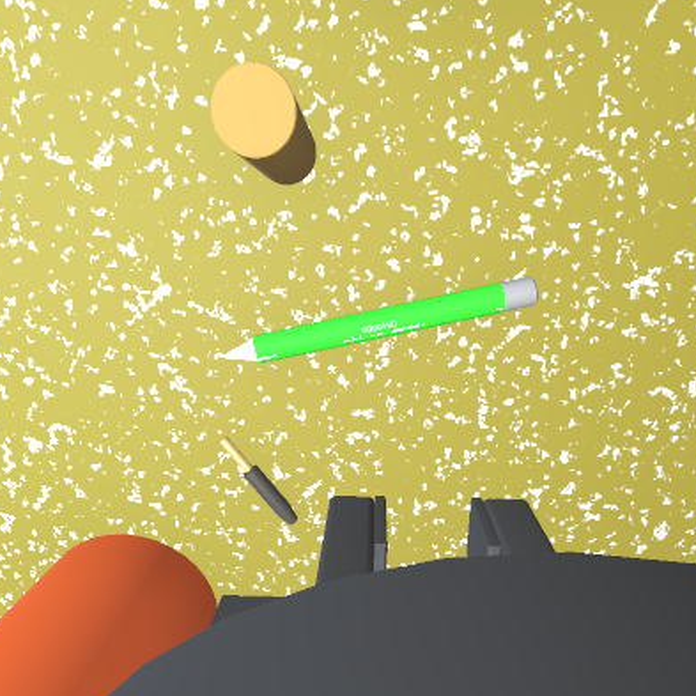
How far is the mug located at [29, 680] from me, looking through this camera?
A: 223 mm
B: 134 mm
B

depth of the surface at [78, 427]
A: 44 mm
B: 93 mm
C: 196 mm
C

what depth is the marker located at [390, 321] at
A: 171 mm
B: 469 mm
C: 103 mm
D: 283 mm
A

Looking at this photo, would you say the cylinder located at [262, 123] is nearer to the camera than the surface at [555, 537]?
A: Yes
B: No
A

How far does the plug located at [261, 484] lie from the point of view of this shot?
A: 280 mm
B: 410 mm
C: 191 mm
D: 601 mm
C

